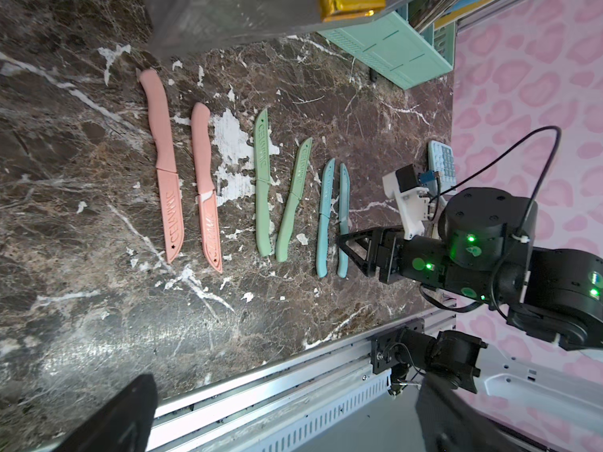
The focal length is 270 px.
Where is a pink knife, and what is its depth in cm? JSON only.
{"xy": [168, 183], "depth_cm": 26.1}
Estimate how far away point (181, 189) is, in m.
0.27
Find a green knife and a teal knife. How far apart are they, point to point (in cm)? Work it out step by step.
Green knife: pixel (304, 153), depth: about 36.7 cm
Teal knife: pixel (322, 245), depth: about 39.4 cm
Gap across the image: about 12.3 cm
Depth gap = 39.4 - 36.7 = 2.7 cm
Total distance = sqrt(gap across the image^2 + depth gap^2) = sqrt(12.3^2 + 2.7^2) = 12.6 cm
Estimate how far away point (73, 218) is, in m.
0.22
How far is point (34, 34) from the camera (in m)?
0.20
